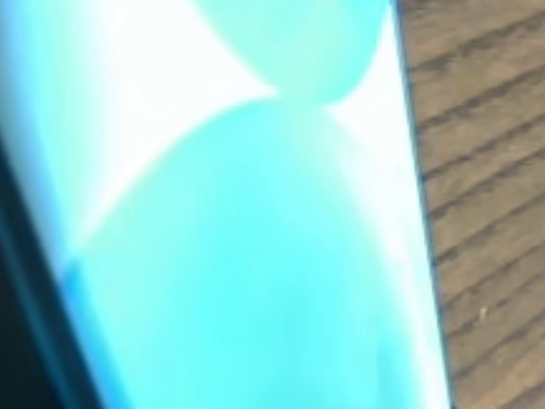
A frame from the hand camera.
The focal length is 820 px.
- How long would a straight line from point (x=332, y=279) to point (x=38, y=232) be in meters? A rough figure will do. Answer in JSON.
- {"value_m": 0.03}
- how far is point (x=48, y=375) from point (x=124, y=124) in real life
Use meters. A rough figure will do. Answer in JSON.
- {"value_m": 0.02}
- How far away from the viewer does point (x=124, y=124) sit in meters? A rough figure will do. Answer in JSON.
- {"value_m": 0.07}
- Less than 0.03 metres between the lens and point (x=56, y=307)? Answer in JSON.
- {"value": false}
